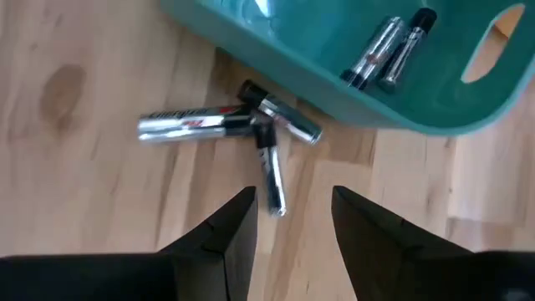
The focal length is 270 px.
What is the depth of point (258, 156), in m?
0.132
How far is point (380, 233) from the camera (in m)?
0.067
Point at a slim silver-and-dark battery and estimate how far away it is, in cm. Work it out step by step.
Location: (262, 129)
Edges: (262, 122), (278, 216)
Apparent size = √((278 − 262)² + (216 − 122)²) = 95 px
Actual size ≈ 4.4 cm
Distance from the camera = focal length × actual size / apparent size = 270 × 4.4 / 95 = 12.5 cm
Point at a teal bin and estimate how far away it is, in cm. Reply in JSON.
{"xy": [298, 38], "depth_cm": 13.6}
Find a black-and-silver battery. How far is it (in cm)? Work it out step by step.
Location: (221, 121)
Edges: (138, 128), (250, 119)
Apparent size = √((250 − 138)² + (128 − 119)²) = 112 px
Actual size ≈ 4.9 cm
Distance from the camera = focal length × actual size / apparent size = 270 × 4.9 / 112 = 11.8 cm
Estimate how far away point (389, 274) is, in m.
0.064
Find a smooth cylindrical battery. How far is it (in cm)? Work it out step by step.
Location: (387, 38)
Edges: (367, 45), (387, 60)
Apparent size = √((387 − 367)² + (60 − 45)²) = 25 px
Actual size ≈ 1.2 cm
Distance from the camera = focal length × actual size / apparent size = 270 × 1.2 / 25 = 13.0 cm
